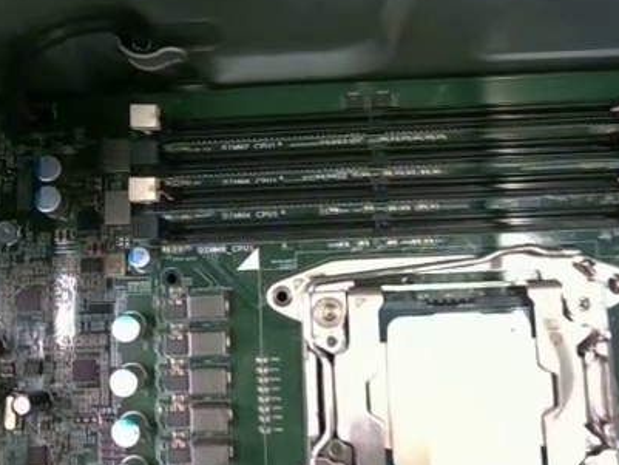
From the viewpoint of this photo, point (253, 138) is 0.181 m away.
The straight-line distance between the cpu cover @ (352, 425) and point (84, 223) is 0.096 m.
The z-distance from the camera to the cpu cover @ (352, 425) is 0.169 m.
